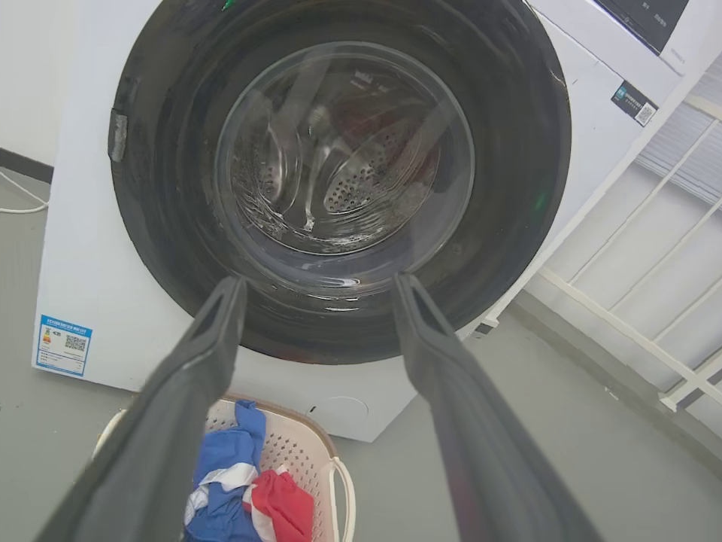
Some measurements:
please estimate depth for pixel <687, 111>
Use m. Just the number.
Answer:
1.512
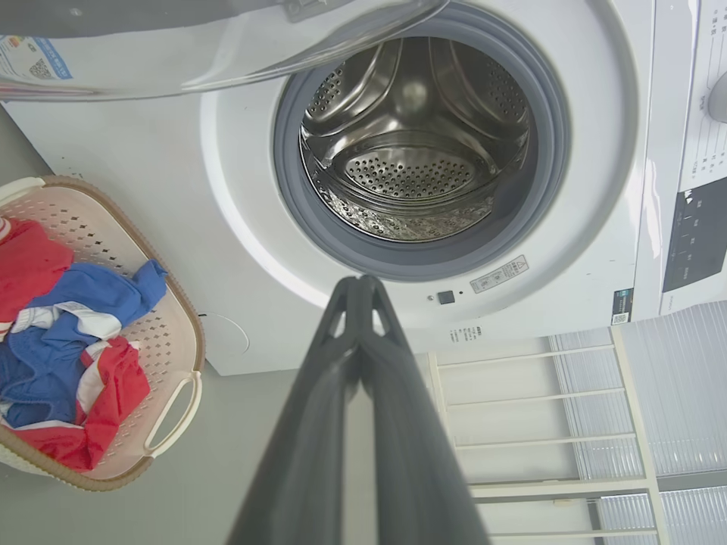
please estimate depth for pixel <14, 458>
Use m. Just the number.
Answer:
0.348
